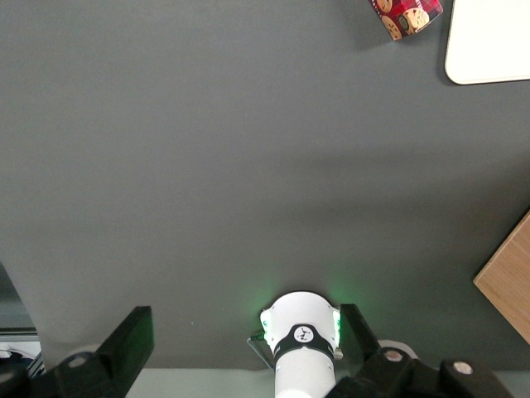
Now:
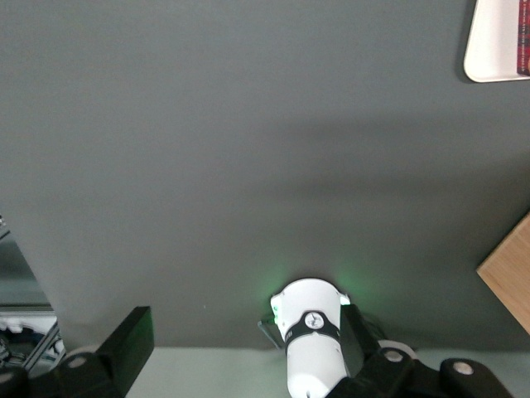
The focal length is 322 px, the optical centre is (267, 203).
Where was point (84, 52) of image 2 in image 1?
[68, 60]
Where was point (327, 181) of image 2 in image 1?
[314, 188]
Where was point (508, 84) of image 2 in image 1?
[493, 85]
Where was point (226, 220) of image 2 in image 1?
[213, 230]
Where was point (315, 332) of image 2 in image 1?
[304, 346]
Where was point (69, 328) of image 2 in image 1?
[51, 348]
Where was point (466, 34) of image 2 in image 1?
[446, 38]
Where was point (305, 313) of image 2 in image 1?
[294, 326]
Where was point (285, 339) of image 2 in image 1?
[274, 355]
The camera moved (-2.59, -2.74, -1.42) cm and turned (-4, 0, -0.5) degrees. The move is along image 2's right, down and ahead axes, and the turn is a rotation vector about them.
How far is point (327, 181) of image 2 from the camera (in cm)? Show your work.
Same point in image 1: (314, 188)
Lens distortion: small
With the camera's turn undone = (314, 188) rotated by (4, 0, 0.5) degrees = (314, 166)
Shift in y = 166 - 181 = -15 px
Pixels from centre = 166 - 203 = -37 px
Depth = (focal length * move down - pixels from centre * move ahead) / shift = (322 * (-2.74) - (-37) * (-1.42)) / (-15) = (-882.28 - 52.54) / (-15) = -934.82 / (-15) = 62.3 cm
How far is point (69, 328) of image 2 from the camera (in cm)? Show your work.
Same point in image 1: (51, 348)
Lens distortion: small
With the camera's turn undone = (51, 348) rotated by (4, 0, 0.5) degrees = (56, 320)
Shift in x = 56 - 69 = -13 px
Pixels from centre = 56 - 267 = -211 px
Depth = (focal length * move right - pixels from centre * move ahead) / shift = (322 * (-2.59) - (-211) * (-1.42)) / (-13) = (-833.98 - 299.62) / (-13) = -1133.6 / (-13) = 87.2 cm
